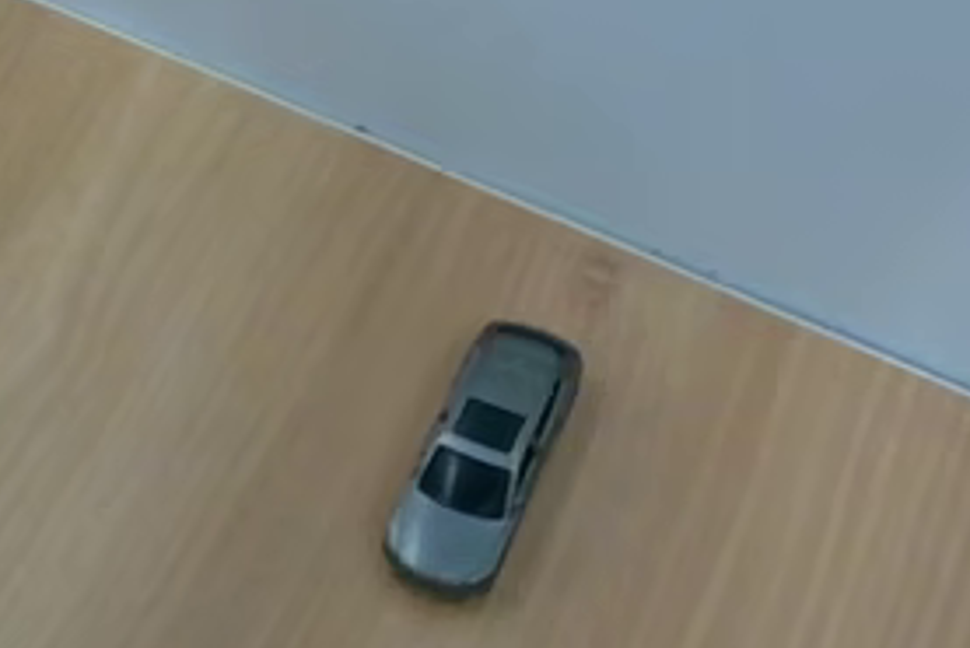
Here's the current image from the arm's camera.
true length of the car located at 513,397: 6 centimeters
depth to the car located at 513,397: 30 centimeters
